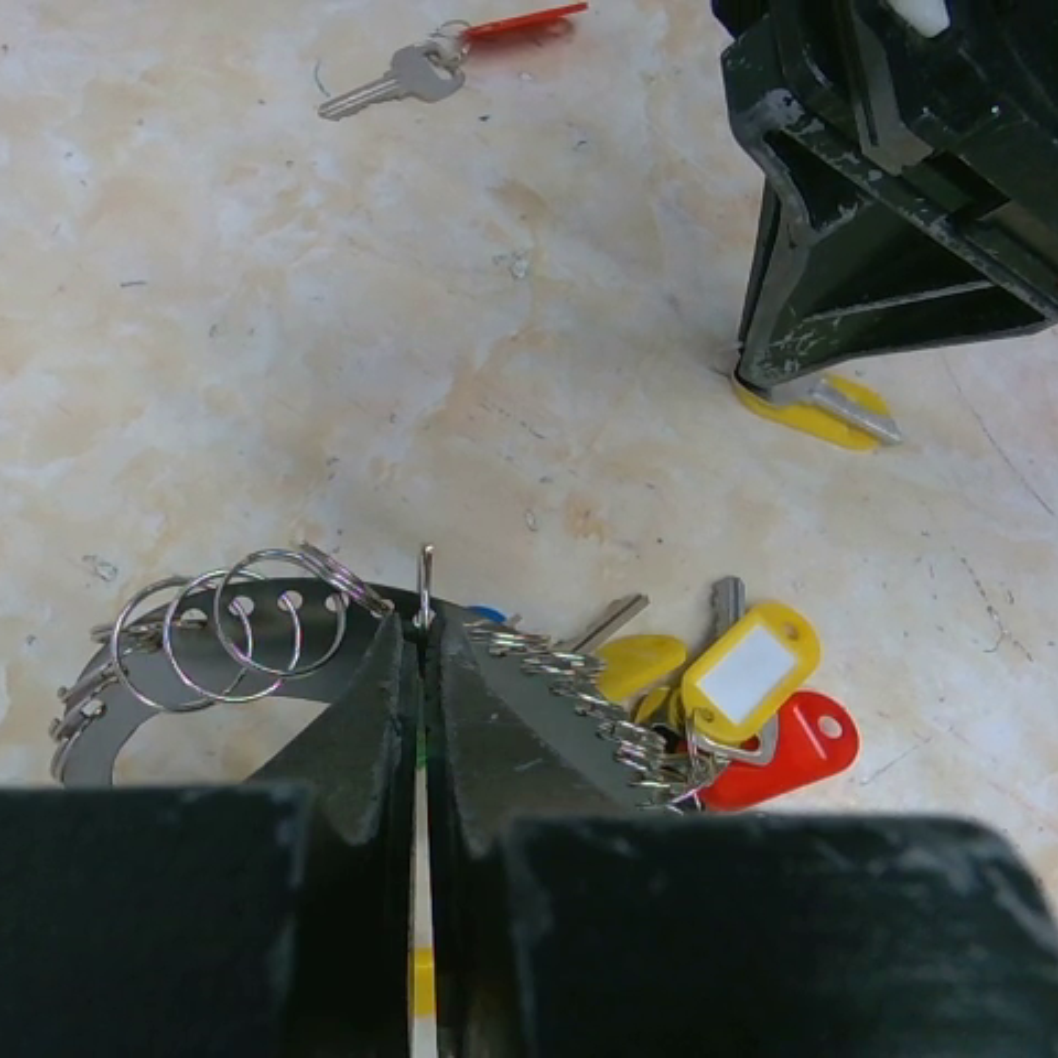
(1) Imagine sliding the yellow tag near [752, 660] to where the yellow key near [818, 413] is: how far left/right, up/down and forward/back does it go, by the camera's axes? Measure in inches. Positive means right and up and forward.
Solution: [1.4, 2.7, 1.5]
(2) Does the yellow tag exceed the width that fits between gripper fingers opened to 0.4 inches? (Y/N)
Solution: Y
